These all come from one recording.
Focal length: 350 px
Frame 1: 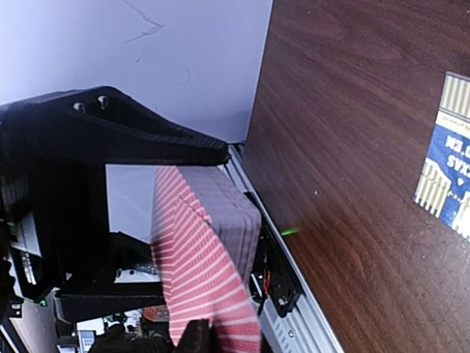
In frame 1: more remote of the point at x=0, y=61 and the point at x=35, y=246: point at x=0, y=61
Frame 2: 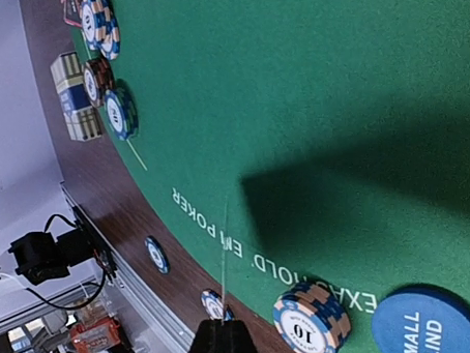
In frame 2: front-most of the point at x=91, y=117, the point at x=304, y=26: point at x=304, y=26
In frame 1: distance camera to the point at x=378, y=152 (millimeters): 283
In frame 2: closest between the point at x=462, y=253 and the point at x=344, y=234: point at x=462, y=253
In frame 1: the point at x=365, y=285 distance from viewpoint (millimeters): 304
